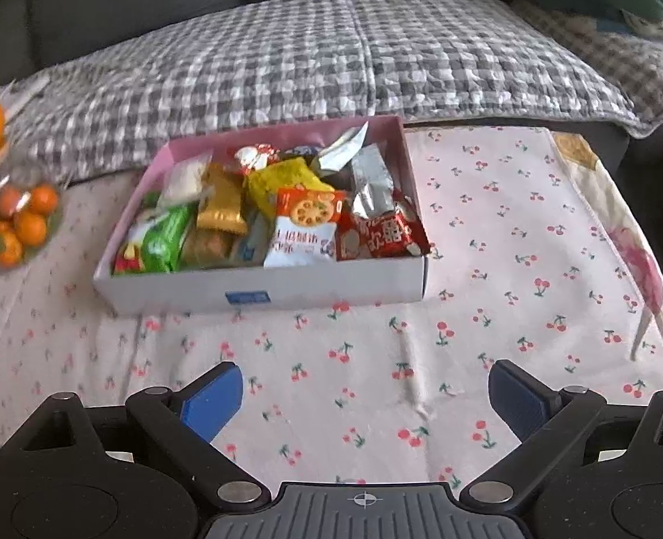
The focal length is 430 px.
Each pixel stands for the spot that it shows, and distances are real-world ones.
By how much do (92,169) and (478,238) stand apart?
1.445ft

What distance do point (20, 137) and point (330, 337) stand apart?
22.55 inches

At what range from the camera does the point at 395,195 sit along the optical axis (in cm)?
27.7

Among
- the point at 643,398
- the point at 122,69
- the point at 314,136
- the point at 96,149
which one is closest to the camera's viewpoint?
the point at 643,398

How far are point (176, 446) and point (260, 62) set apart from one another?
0.495 m

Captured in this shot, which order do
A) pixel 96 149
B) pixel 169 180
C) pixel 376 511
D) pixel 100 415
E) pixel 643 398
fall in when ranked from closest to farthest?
pixel 376 511
pixel 100 415
pixel 643 398
pixel 169 180
pixel 96 149

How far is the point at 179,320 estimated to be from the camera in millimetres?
316

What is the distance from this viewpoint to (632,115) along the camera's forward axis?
407 millimetres

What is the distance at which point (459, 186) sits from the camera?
1.251 ft

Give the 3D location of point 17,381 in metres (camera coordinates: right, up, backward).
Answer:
(-0.284, -0.100, -0.300)

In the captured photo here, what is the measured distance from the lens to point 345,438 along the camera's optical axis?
239 millimetres

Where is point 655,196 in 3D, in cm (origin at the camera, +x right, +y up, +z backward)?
(45.3, 10.2, -47.2)

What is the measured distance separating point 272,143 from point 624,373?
14.70 inches

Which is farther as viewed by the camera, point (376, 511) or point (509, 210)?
point (509, 210)

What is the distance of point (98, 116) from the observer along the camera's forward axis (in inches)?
18.38

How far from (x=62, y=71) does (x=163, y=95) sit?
20.11 inches

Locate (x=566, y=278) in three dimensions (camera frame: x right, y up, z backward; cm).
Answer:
(17.8, -0.7, -29.2)

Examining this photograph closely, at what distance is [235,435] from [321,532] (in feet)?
0.714

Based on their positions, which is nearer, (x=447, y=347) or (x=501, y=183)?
(x=447, y=347)

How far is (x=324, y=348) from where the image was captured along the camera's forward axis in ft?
0.935

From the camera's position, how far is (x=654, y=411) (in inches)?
2.62

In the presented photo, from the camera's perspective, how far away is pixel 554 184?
368 millimetres
